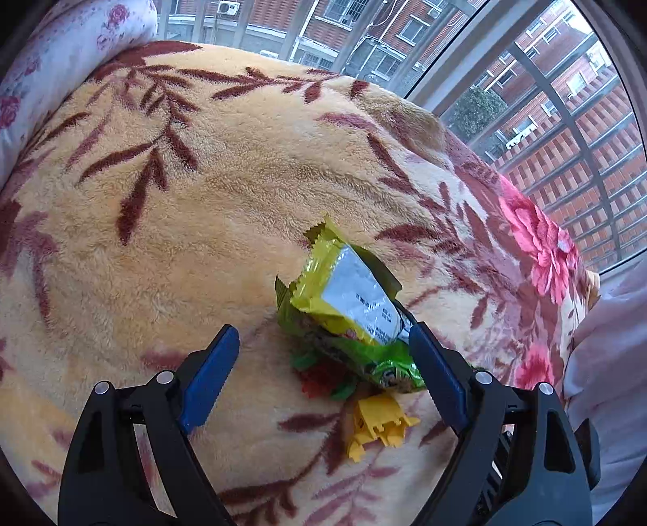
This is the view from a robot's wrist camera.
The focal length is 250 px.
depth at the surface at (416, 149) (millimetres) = 279
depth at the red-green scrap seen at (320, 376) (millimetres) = 149
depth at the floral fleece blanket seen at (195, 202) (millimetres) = 157
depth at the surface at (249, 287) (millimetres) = 153
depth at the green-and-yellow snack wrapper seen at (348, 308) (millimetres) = 108
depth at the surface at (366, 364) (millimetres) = 116
